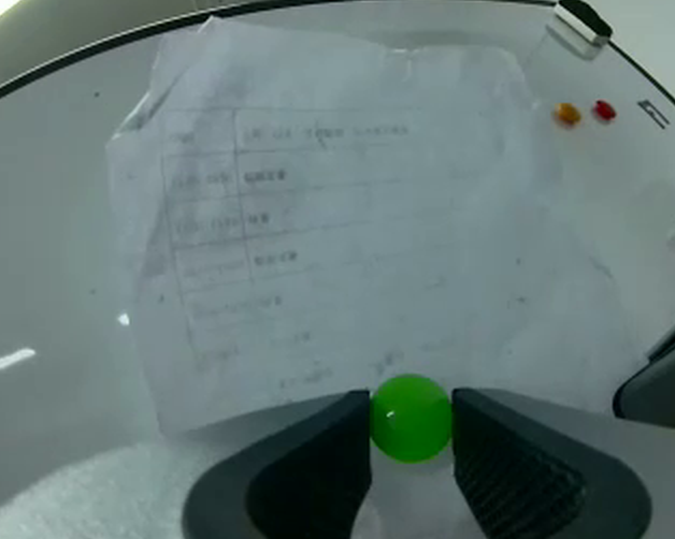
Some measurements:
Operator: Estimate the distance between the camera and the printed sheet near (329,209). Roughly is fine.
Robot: 20 centimetres.
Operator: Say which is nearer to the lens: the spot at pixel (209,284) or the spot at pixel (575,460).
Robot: Going with the spot at pixel (575,460).
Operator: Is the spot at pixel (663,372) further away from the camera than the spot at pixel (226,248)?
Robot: No.
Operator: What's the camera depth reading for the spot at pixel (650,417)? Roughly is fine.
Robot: About 9 centimetres from the camera.
